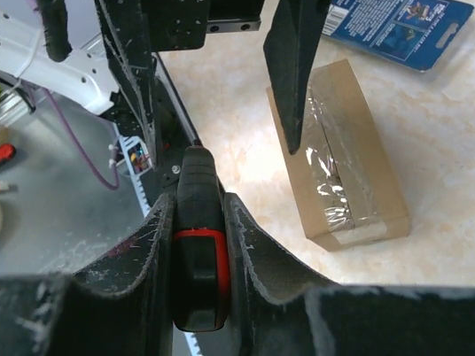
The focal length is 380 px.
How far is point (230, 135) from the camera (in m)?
0.587
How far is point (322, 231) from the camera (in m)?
0.361
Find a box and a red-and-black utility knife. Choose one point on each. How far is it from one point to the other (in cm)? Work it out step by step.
Box: pixel (339, 170), depth ≈ 37.2 cm
Red-and-black utility knife: pixel (201, 286), depth ≈ 11.7 cm
Gap across the image ≈ 12.8 cm
Depth gap = 37.2 − 11.7 = 25.5 cm
Distance = √(gap across the image² + depth gap²) = √(12.8² + 25.5²) = 28.5 cm
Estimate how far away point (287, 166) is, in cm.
40.0
